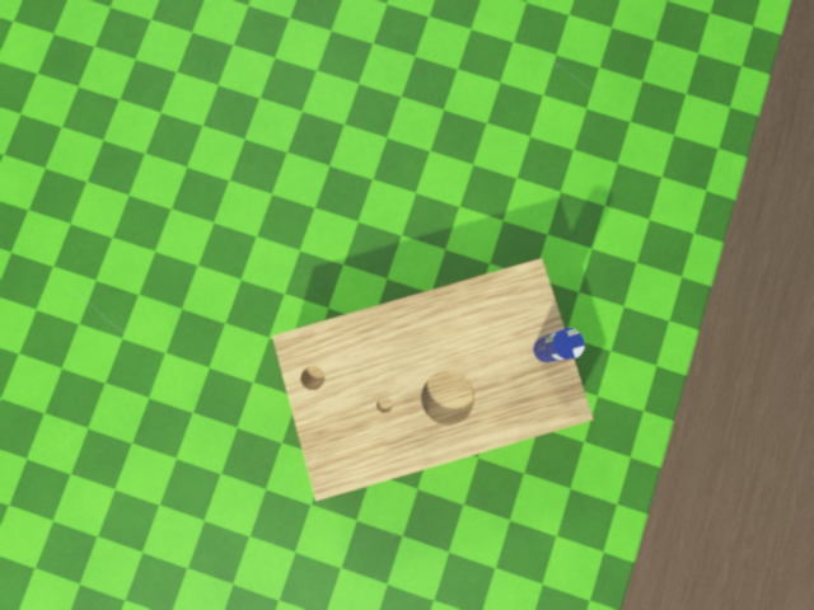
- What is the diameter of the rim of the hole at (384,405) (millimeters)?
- About 10 millimeters.
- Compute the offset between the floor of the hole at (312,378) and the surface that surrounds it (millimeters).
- About 9 millimeters.
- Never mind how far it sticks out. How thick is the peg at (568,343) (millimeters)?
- About 16 millimeters.
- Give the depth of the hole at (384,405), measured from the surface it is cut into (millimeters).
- About 3 millimeters.
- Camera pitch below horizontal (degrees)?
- About 83 degrees.
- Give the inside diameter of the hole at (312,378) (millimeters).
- About 15 millimeters.
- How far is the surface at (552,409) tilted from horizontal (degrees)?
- About 0 degrees.
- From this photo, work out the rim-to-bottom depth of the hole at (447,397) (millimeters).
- About 12 millimeters.
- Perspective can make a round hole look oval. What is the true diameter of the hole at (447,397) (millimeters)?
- About 33 millimeters.
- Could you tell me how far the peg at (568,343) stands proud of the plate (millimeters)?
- About 60 millimeters.
